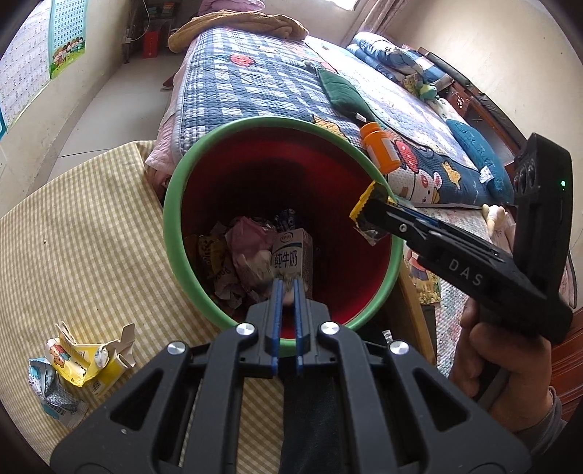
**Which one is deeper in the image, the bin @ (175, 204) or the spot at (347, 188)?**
the spot at (347, 188)

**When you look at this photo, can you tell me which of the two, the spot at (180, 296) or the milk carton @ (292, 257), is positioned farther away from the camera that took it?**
the milk carton @ (292, 257)

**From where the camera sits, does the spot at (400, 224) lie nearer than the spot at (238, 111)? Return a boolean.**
true

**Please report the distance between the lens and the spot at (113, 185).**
24.5 centimeters

